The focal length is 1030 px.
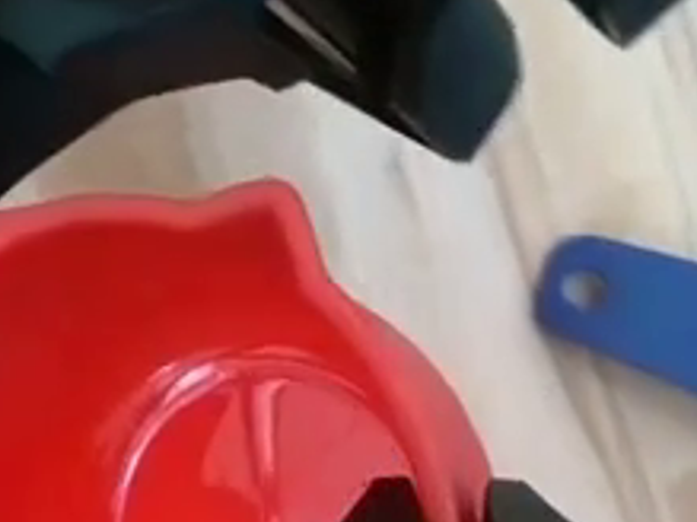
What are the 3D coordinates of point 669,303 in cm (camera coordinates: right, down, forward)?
(8.3, 1.1, 26.7)

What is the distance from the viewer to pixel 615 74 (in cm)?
29.1

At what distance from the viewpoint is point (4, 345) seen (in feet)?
0.381

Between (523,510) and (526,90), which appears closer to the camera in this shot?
(523,510)

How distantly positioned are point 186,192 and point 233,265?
140 millimetres

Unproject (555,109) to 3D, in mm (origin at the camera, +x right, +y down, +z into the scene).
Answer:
(56, -40, 283)

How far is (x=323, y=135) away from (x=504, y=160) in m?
0.050

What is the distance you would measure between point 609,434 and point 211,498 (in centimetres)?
16.8

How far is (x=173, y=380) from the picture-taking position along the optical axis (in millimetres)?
128

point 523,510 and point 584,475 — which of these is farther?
point 584,475

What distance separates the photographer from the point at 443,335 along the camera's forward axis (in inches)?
10.33

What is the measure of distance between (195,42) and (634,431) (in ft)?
0.608

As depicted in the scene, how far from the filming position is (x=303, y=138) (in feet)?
0.854

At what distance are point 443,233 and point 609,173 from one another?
0.053 m

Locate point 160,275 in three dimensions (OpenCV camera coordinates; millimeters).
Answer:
(-21, 2, 115)

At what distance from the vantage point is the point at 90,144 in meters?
0.244

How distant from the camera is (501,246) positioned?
27.2cm

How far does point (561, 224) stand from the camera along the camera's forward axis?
0.912 feet

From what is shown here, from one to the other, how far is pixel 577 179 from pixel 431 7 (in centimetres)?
14.2

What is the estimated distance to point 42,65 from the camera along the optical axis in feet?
0.416
